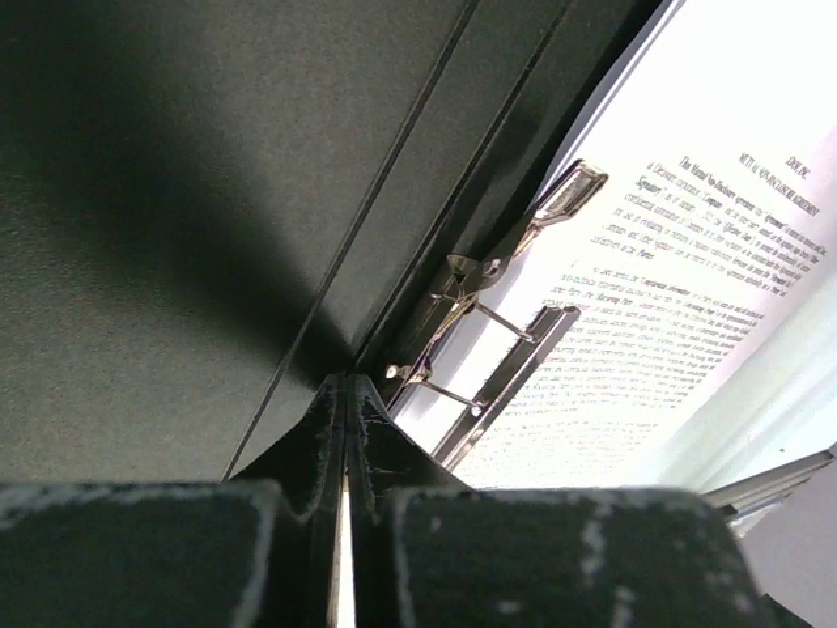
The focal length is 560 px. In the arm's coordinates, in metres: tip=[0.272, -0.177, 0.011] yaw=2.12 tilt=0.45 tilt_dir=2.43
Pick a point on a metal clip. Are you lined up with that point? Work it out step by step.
Metal clip: at (522, 366)
Going straight down, the gripper lands at: (345, 384)
Offset right in the image ≈ 0.062 m
Offset up in the image ≈ -0.021 m (as if seen from straight overhead; perspective puts the point's pixel above the landing spot)
Image right, in the arm's axes = (cos(yaw), sin(yaw)) = (cos(2.12), sin(2.12)) = (-0.522, 0.853)
Image up, in the arm's axes = (-sin(yaw), cos(yaw)) = (-0.853, -0.522)
Move = offset right × image right + offset up × image up = 0.062 × (-0.522, 0.853) + (-0.021) × (-0.853, -0.522) = (-0.014, 0.064) m
New position = tip + move = (0.272, -0.177) + (-0.014, 0.064) = (0.258, -0.113) m
Length of the move = √((-0.014)² + 0.064²) = 0.066 m
Lined up (within 0.02 m)? 0.066 ≥ 0.02, so no
